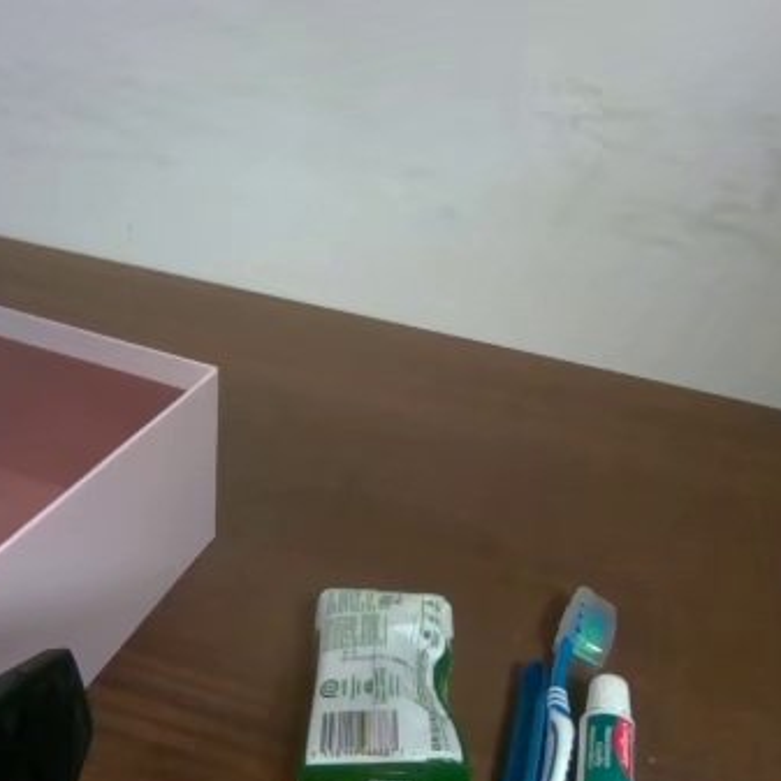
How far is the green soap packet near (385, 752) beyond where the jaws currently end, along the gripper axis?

The green soap packet near (385, 752): 10.4 centimetres.

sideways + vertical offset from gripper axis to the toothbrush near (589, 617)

To line the gripper up with the toothbrush near (589, 617) in its own frame, it should move 6.3 centimetres to the right and 15.5 centimetres down.

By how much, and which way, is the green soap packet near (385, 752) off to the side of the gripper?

2.1 centimetres to the left to line up with the green soap packet near (385, 752).

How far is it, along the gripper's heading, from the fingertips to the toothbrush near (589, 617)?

Around 20.3 centimetres to go.

